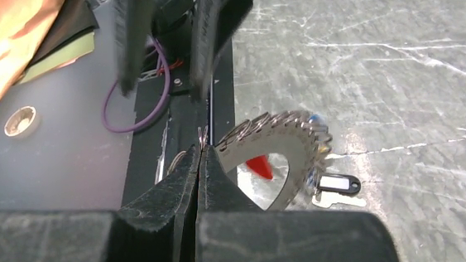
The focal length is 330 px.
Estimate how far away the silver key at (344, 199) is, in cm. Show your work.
True size: about 5.2 cm
Edges: (312, 199), (363, 199)
Size in the image = 363 - 312 = 51 px
Depth = focal length * true size / size in the image = 330 * 5.2 / 51 = 33.6 cm
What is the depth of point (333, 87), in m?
0.43
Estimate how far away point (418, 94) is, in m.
0.39
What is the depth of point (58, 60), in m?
0.69
